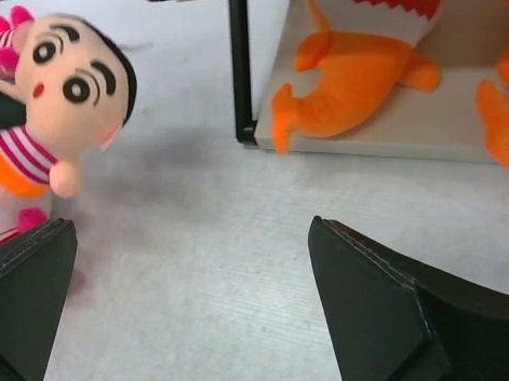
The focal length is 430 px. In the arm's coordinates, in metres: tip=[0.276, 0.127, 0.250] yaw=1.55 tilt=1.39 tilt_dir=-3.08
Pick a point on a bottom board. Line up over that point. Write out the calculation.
Bottom board: at (418, 125)
Spot straight below the gripper: (321, 325)
Gap right in the picture: about 0.110 m
Gap up in the picture: about 0.153 m
Picture right, in the arm's axes = (cos(yaw), sin(yaw)) = (cos(1.55), sin(1.55)) = (0.021, 1.000)
Picture up, in the arm's axes = (-sin(yaw), cos(yaw)) = (-1.000, 0.021)
Move = gap right * picture right + gap up * picture up = 0.110 * (0.021, 1.000) + 0.153 * (-1.000, 0.021) = (-0.151, 0.113) m
Goal = tip + move = (0.276, 0.127) + (-0.151, 0.113) = (0.125, 0.240) m
Length of the move = sqrt((-0.151)^2 + 0.113^2) = 0.189 m
Already lined up (within 0.02 m)? 0.189 >= 0.02, so no
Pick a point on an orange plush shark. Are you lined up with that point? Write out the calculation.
Orange plush shark: at (371, 23)
Spot straight below the gripper: (321, 325)
Gap right in the picture: about 0.090 m
Gap up in the picture: about 0.221 m
Picture right, in the arm's axes = (cos(yaw), sin(yaw)) = (cos(1.55), sin(1.55)) = (0.021, 1.000)
Picture up, in the arm's axes = (-sin(yaw), cos(yaw)) = (-1.000, 0.021)
Move = gap right * picture right + gap up * picture up = 0.090 * (0.021, 1.000) + 0.221 * (-1.000, 0.021) = (-0.219, 0.095) m
Goal = tip + move = (0.276, 0.127) + (-0.219, 0.095) = (0.057, 0.222) m
Length of the move = sqrt((-0.219)^2 + 0.095^2) = 0.239 m
Lined up (within 0.02 m)? 0.239 >= 0.02, so no
